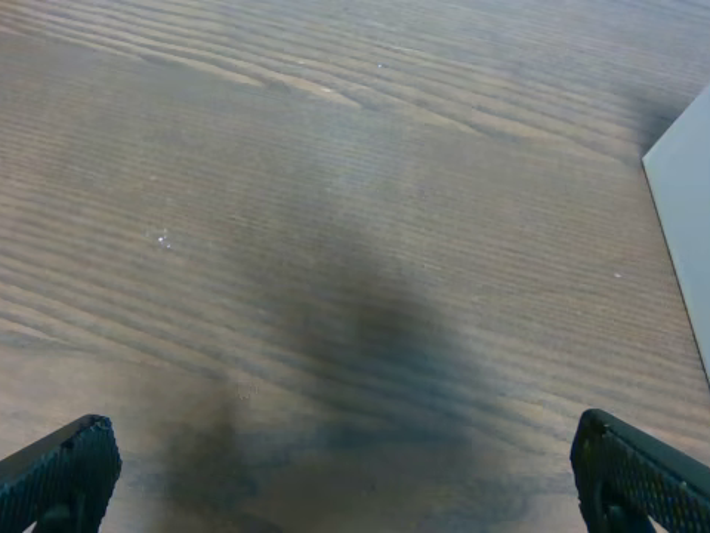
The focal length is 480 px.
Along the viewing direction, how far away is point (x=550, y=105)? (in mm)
I'd say 315 mm.
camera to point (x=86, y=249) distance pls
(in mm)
214 mm from the camera.
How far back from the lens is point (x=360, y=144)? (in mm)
273 mm or so.
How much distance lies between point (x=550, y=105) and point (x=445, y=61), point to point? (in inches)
Roughly 2.9 in in a straight line.
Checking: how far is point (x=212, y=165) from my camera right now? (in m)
I'd say 0.251 m.
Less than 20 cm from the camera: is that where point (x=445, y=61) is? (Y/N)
N
